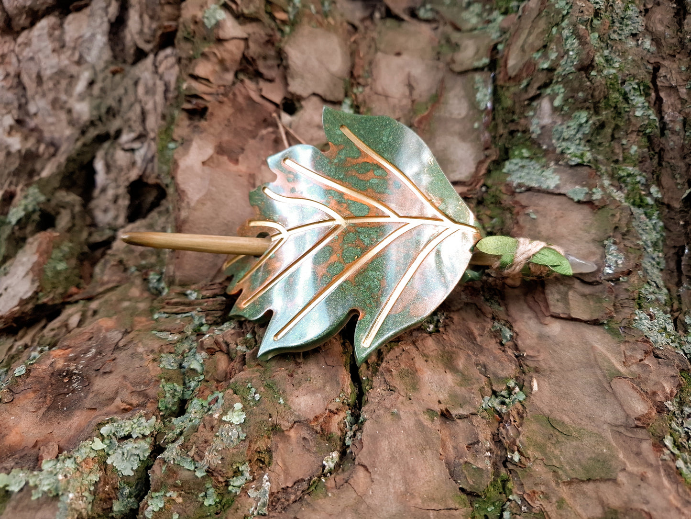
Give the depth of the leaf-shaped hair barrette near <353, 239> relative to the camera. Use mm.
146 mm.
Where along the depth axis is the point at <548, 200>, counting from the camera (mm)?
156 mm.
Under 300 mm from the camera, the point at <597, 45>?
Yes.
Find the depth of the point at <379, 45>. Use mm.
201 mm.
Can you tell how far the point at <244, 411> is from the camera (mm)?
130 mm.
